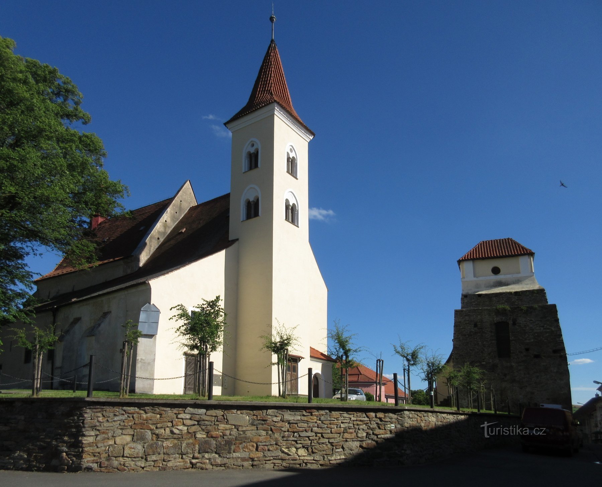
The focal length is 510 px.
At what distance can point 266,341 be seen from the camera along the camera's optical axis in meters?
23.0

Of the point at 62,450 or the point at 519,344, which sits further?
the point at 519,344

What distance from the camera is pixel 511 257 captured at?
3694 centimetres

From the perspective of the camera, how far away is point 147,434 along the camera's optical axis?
1130 centimetres

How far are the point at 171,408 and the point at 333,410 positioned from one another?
4.38m

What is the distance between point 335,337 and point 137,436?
37.0 feet

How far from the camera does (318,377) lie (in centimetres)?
2631

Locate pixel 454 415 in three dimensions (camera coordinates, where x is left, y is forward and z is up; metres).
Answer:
(-5.62, 18.58, -6.29)

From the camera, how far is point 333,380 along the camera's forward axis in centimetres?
3198

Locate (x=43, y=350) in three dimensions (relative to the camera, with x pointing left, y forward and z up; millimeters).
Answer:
(8158, 16094, -3388)

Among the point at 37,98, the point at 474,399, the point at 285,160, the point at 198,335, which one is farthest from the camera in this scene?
the point at 474,399

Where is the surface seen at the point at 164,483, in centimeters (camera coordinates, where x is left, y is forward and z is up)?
(265, 983, -464)

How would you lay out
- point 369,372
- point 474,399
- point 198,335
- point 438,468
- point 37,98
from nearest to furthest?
point 438,468 → point 198,335 → point 37,98 → point 474,399 → point 369,372

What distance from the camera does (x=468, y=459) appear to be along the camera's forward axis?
16625 mm

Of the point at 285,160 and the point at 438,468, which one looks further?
the point at 285,160

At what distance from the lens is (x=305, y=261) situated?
26.3 m

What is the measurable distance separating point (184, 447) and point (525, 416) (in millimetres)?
14540

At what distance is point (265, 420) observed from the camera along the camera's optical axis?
12586 mm

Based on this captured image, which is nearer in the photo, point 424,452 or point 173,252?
point 424,452

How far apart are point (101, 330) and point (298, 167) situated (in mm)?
12908

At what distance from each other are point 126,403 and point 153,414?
2.15ft

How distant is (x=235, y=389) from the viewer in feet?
76.6

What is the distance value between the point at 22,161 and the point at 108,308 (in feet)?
23.6
